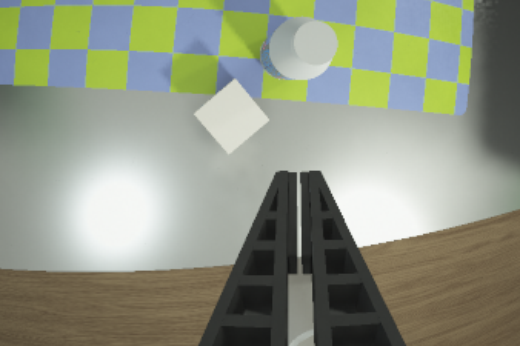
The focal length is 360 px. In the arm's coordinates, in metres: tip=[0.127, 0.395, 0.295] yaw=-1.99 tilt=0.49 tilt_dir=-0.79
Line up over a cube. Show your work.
Cube: pixel (231, 116)
Going straight down, the gripper lands at: (249, 111)
Error right in the picture ≈ -0.016 m
Error up in the picture ≈ -0.004 m
Picture right, in the arm's axes = (cos(yaw), sin(yaw)) = (cos(-1.99), sin(-1.99)) = (-0.407, -0.913)
Picture up, in the arm's axes = (-sin(yaw), cos(yaw)) = (0.913, -0.407)
Move = error right × picture right + error up × picture up = -0.016 × (-0.407, -0.913) + (-0.004) × (0.913, -0.407) = (0.003, 0.016) m
Target = tip + move = (0.127, 0.395) + (0.003, 0.016) = (0.130, 0.411) m
Distance to move = √(0.003² + 0.016²) = 0.016 m
Lined up already (within 0.02 m)? 0.016 < 0.02, so yes
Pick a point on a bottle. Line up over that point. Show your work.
Bottle: pixel (305, 48)
Going straight down, the gripper lands at: (249, 111)
Error right in the picture ≈ 0.033 m
Error up in the picture ≈ 0.049 m
Picture right, in the arm's axes = (cos(yaw), sin(yaw)) = (cos(-1.99), sin(-1.99)) = (-0.407, -0.913)
Picture up, in the arm's axes = (-sin(yaw), cos(yaw)) = (0.913, -0.407)
Move = error right × picture right + error up × picture up = 0.033 × (-0.407, -0.913) + 0.049 × (0.913, -0.407) = (0.031, -0.050) m
Target = tip + move = (0.127, 0.395) + (0.031, -0.050) = (0.158, 0.345) m
Distance to move = √(0.031² + (-0.050)²) = 0.059 m
Lined up already (within 0.02 m)? 0.059 ≥ 0.02, so no
